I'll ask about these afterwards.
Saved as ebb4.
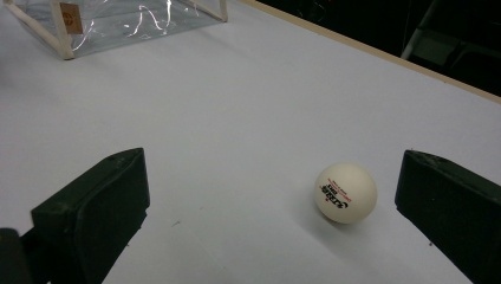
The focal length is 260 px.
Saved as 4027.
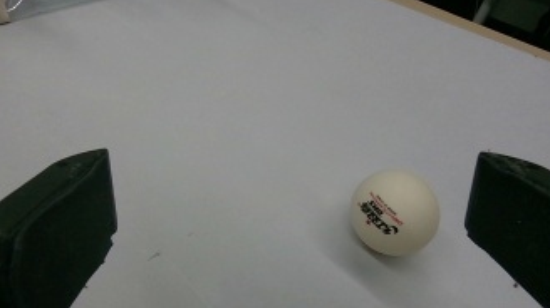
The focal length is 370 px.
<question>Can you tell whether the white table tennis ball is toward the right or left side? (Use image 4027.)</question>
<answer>right</answer>
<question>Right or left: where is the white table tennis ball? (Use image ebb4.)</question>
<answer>right</answer>
